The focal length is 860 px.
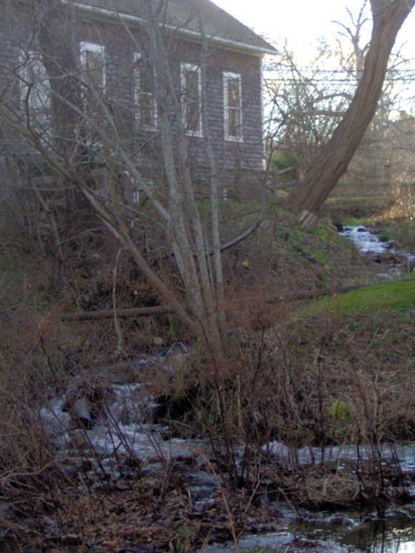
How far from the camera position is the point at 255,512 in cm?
709

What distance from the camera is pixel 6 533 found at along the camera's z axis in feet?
22.7

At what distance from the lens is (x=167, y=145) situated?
1083 cm

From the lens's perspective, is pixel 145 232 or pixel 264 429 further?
pixel 145 232

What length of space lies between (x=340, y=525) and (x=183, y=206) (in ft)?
20.9

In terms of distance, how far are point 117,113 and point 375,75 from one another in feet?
27.7

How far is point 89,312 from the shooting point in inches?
498

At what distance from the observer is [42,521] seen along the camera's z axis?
23.2 ft

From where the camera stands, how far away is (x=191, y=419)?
9.77 metres

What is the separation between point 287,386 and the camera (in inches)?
319

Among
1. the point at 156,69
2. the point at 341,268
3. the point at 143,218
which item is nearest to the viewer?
the point at 156,69

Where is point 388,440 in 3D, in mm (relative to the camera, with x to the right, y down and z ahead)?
(1792, 1621, 8483)

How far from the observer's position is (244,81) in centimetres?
1661

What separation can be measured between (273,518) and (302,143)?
1718 cm

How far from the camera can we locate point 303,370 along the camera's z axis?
942 centimetres

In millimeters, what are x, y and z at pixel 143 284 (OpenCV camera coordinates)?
(-945, 114, 12678)

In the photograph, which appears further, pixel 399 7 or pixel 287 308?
pixel 399 7

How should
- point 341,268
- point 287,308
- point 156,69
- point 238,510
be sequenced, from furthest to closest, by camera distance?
point 341,268 → point 156,69 → point 287,308 → point 238,510

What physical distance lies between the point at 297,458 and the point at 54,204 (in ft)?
30.0

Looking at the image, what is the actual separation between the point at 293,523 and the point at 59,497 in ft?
6.36

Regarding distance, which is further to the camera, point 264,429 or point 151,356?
point 151,356

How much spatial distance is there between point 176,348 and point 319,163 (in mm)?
10771

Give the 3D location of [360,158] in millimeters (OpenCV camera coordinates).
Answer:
(5677, -4408, 31854)
